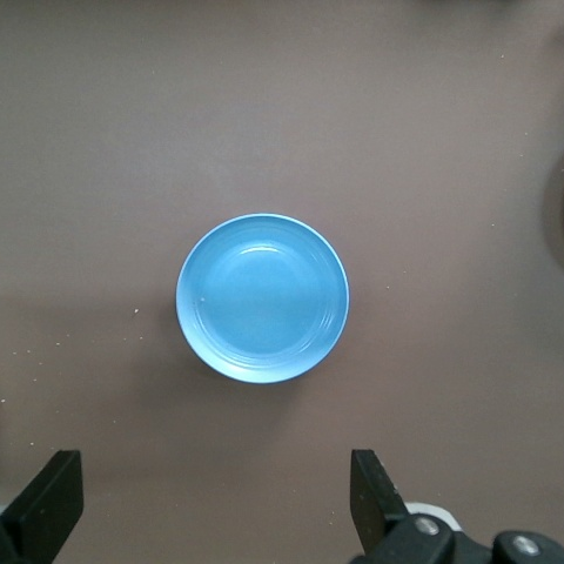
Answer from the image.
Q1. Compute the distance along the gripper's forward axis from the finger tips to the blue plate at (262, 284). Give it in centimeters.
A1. 37.9 centimeters

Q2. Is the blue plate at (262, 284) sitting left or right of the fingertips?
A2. right

